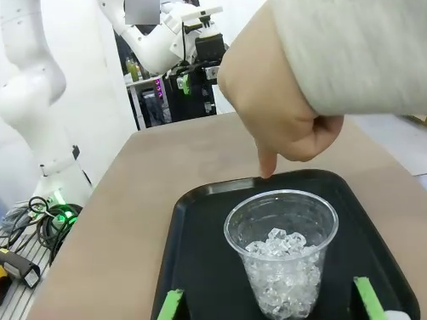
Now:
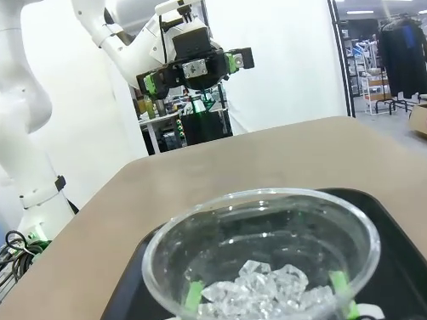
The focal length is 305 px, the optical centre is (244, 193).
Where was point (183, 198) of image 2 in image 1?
[196, 169]
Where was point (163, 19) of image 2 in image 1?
[185, 24]
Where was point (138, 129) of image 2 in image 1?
[126, 94]
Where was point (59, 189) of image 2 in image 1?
[75, 158]
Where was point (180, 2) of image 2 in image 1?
[202, 13]
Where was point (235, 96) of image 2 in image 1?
hidden
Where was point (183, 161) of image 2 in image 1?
[187, 135]
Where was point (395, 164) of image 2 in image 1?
[361, 151]
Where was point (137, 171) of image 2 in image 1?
[145, 141]
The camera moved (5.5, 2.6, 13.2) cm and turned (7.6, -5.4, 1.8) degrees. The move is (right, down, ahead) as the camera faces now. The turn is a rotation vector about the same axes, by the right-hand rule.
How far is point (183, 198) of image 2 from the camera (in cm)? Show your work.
In image 1: (196, 169)
Lens distortion: small
Without the rotation = (196, 169) rotated by (-7.6, 5.4, -1.8) degrees = (225, 211)
Shift in x = 225 - 183 = 42 px
Pixels from centre = 225 - 244 = -19 px
Depth = (focal length × move right - pixels from centre × move ahead) / shift = (305 × 5.5 - (-19) × 13.2) / 42 = (1677.5 - (-250.8)) / 42 = 1928.3 / 42 = 45.9 cm
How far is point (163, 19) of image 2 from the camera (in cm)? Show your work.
In image 1: (185, 24)
Lens distortion: too large to triangulate
Estimated depth ≈ 39.8 cm
